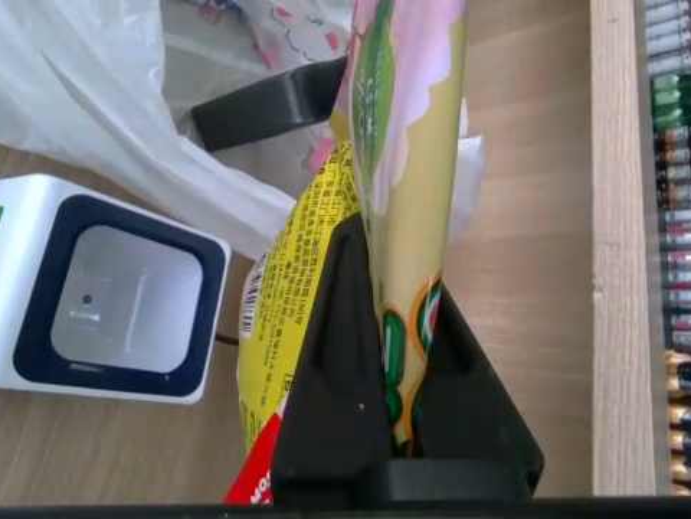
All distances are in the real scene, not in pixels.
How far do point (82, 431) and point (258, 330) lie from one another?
7.35 inches

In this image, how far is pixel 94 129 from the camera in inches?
9.42

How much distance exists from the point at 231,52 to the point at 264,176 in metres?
0.107

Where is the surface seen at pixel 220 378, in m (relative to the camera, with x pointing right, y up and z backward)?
(-0.091, -0.086, -0.340)

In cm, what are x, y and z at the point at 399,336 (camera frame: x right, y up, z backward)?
(0.8, -1.2, -7.4)

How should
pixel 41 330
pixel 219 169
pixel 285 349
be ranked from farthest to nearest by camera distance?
1. pixel 219 169
2. pixel 41 330
3. pixel 285 349

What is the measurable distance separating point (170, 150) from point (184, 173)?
0.052 ft

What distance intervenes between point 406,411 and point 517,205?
1.369 ft

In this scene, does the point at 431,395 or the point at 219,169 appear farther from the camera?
the point at 219,169

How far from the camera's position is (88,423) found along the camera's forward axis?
0.265 metres

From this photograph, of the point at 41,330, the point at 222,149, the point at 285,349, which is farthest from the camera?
the point at 222,149

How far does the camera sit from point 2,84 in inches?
8.31

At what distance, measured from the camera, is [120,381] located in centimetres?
23.5

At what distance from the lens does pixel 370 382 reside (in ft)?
0.252

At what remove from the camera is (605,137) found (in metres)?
0.286

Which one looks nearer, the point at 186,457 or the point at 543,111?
the point at 186,457

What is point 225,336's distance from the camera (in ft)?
1.113

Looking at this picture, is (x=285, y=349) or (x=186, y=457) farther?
(x=186, y=457)

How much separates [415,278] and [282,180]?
12.18 inches

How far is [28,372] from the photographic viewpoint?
19.8 centimetres

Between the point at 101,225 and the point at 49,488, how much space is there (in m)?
0.149

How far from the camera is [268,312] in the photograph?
0.462 ft

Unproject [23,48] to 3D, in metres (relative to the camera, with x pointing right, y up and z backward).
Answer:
(-0.142, 0.093, -0.201)
